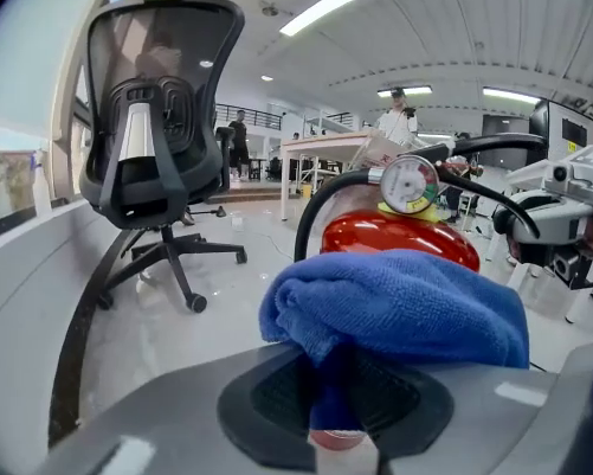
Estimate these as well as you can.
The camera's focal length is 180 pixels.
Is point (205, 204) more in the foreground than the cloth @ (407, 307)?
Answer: no
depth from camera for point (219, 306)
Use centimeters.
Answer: 60.3cm
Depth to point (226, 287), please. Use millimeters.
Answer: 717mm
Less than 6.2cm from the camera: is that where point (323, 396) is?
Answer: no
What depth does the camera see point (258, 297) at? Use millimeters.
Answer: 659mm
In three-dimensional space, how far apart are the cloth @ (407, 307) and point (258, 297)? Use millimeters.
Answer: 654mm
